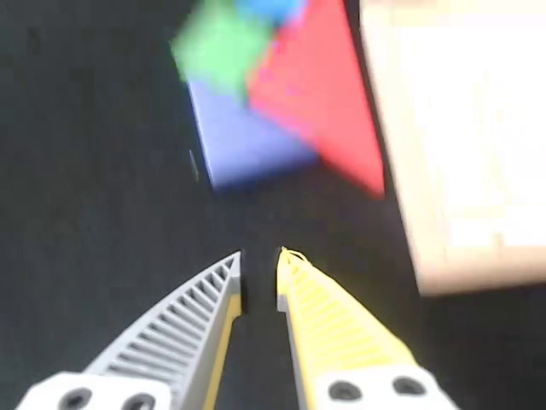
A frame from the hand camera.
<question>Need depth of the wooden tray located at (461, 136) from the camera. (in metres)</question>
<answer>I'd say 0.164 m.</answer>
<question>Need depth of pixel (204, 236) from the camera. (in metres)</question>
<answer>I'd say 0.168 m.</answer>
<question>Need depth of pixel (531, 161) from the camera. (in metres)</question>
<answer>I'd say 0.158 m.</answer>
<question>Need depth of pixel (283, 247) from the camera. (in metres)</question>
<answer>I'd say 0.160 m.</answer>
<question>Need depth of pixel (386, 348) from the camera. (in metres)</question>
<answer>I'd say 0.087 m.</answer>
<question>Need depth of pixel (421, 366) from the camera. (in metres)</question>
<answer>I'd say 0.143 m.</answer>
